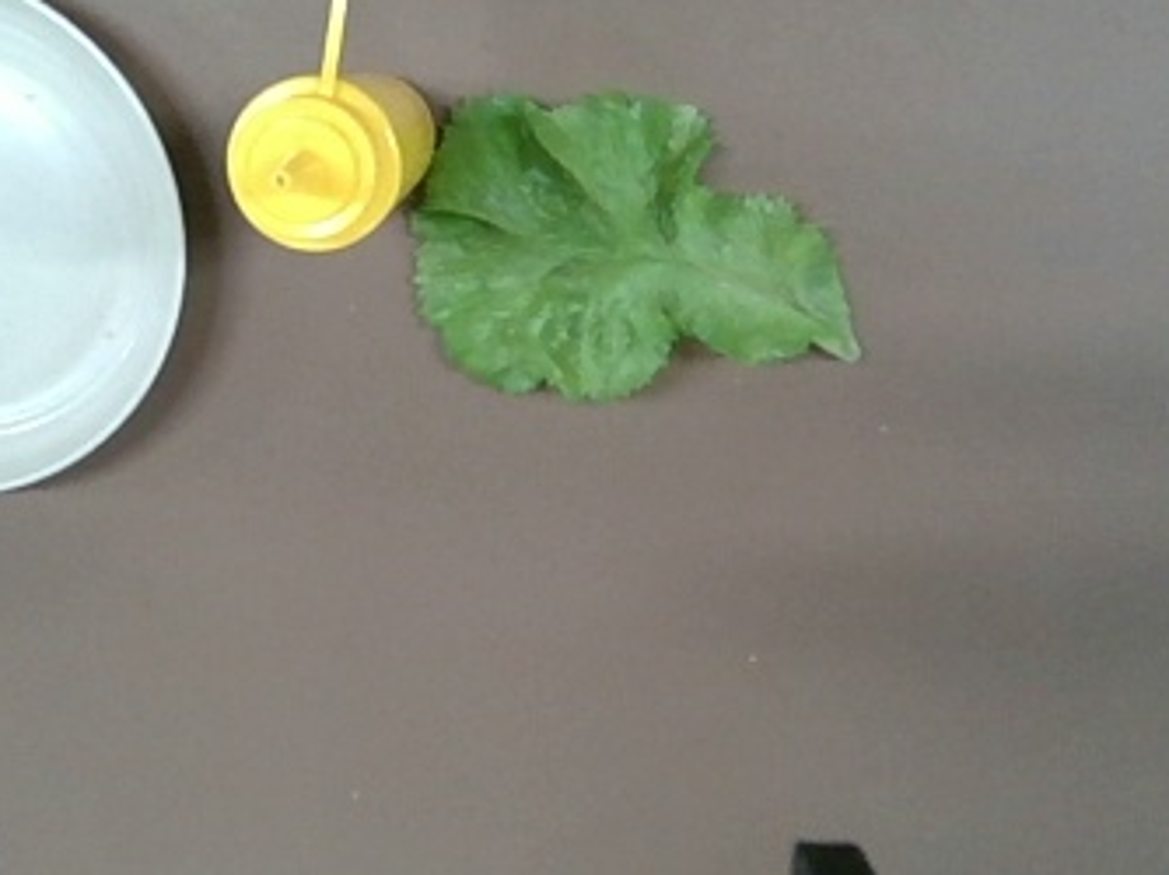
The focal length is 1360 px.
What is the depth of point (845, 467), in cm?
52.0
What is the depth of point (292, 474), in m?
0.535
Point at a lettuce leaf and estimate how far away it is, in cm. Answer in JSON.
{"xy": [575, 250], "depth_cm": 49.8}
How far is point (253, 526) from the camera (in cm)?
54.1
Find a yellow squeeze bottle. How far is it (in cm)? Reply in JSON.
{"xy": [334, 145], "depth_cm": 35.5}
